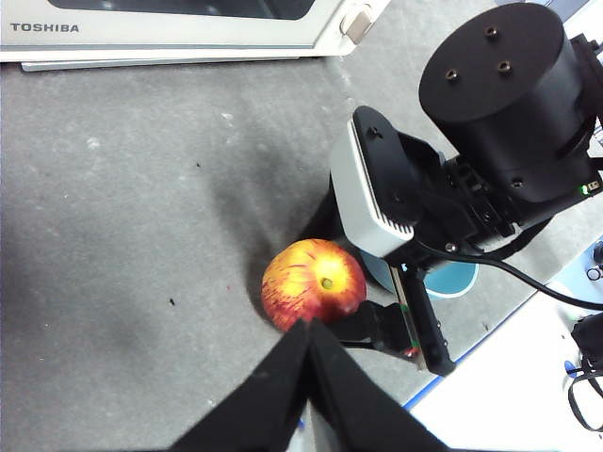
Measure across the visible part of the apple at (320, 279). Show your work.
Real span ≈ 7.4 cm
Opposite edges: (261, 291), (362, 272)
Apparent span = sqrt((362 - 261)^2 + (291 - 272)^2) = 103 px
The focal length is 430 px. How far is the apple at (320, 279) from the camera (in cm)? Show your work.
Distance from the camera = focal length * real span / apparent span = 430 * 7.4 / 103 = 30.9 cm
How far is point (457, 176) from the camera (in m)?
0.254
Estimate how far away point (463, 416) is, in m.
0.386
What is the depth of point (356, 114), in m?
0.250
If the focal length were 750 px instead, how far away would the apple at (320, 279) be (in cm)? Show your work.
Distance from the camera = focal length * real span / apparent span = 750 * 7.4 / 103 = 53.9 cm
